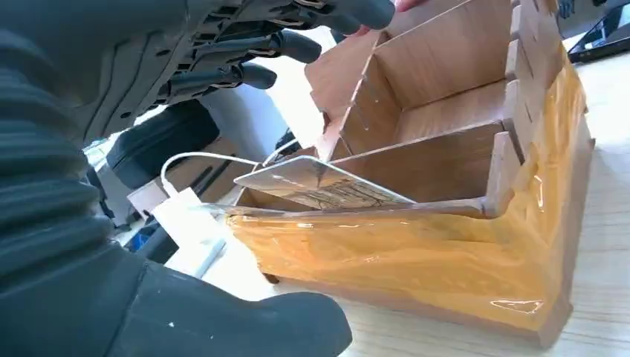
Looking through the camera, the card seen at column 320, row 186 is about 12 centimetres away.
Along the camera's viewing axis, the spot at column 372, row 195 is 12 centimetres out.
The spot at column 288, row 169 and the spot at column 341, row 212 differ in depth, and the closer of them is the spot at column 288, row 169.
